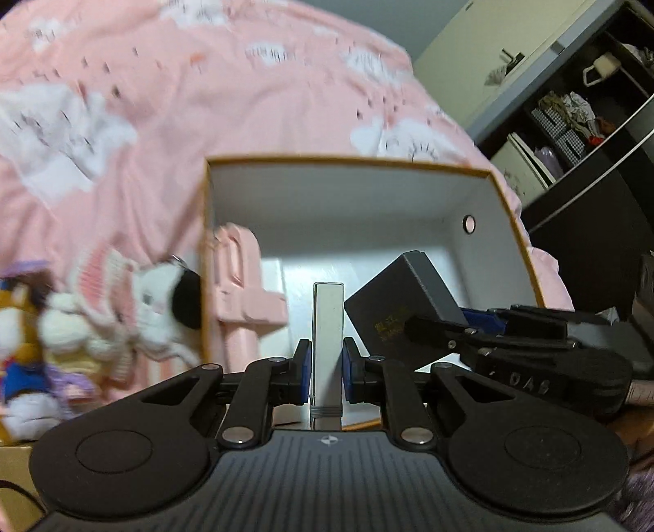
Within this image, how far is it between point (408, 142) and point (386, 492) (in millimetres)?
547

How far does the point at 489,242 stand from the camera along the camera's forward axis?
12.17 inches

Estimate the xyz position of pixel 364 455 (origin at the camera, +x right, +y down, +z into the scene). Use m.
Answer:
(0.007, 0.036, 0.053)

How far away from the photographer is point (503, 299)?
11.70 inches

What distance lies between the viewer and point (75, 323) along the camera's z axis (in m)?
0.143

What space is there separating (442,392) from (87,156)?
0.383m

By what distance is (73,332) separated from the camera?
5.52 inches

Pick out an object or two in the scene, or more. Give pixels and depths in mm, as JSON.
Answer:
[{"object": "pink bedspread", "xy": [204, 102], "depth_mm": 310}, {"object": "plush toys", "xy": [102, 319], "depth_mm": 154}, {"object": "box", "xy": [310, 269], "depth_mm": 324}]

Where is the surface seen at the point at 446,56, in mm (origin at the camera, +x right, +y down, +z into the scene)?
(951, -1739, 1847)

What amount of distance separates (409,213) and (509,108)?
199.5 cm

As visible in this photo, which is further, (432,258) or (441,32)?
(441,32)

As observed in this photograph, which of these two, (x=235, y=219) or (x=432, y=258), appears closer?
(x=235, y=219)

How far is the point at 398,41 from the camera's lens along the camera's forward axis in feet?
6.211

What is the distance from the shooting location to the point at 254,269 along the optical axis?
0.788 ft

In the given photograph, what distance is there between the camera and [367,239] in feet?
1.180

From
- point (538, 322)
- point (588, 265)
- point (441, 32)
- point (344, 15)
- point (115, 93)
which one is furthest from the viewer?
point (441, 32)

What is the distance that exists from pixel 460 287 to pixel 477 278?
30 millimetres

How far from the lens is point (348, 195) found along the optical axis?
0.301 meters
